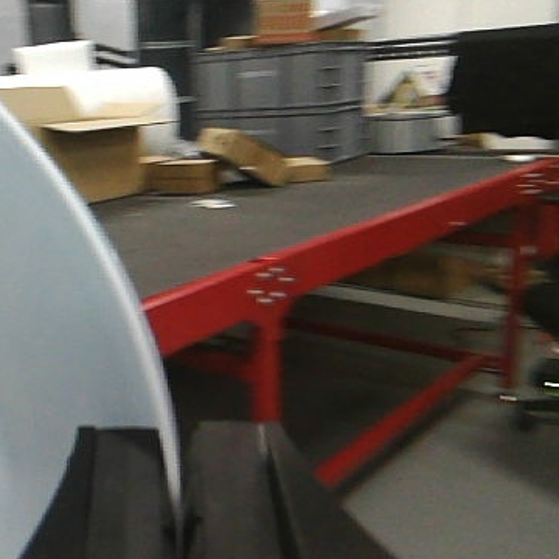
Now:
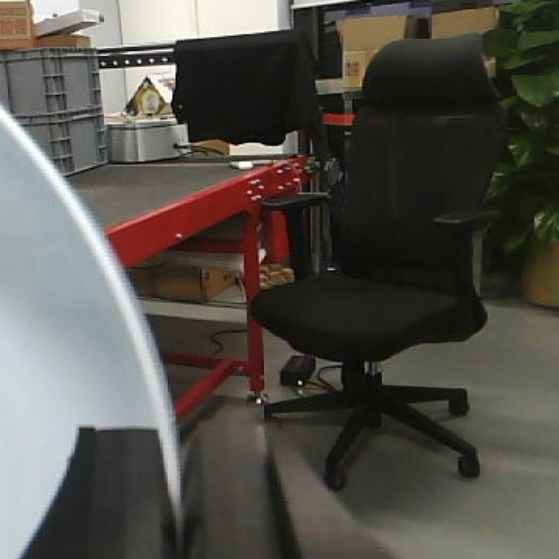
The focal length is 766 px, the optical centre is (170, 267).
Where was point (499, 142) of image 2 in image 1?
out of view
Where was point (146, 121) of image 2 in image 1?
[409, 113]
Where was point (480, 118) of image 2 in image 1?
out of view
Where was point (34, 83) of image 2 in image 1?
[309, 75]
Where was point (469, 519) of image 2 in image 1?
out of view
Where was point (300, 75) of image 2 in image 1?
out of view
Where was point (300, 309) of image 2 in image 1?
out of view
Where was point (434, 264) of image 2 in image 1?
out of view
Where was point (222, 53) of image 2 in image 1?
[502, 45]
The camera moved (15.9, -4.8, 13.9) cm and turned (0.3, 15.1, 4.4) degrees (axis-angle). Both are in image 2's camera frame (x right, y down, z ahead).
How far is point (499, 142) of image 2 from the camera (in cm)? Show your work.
Match in image 1: out of view, so can't triangulate
Estimated depth ~ 210.5 cm
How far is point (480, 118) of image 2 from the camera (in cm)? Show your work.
Match in image 1: out of view, so can't triangulate
Estimated depth ~ 214.0 cm
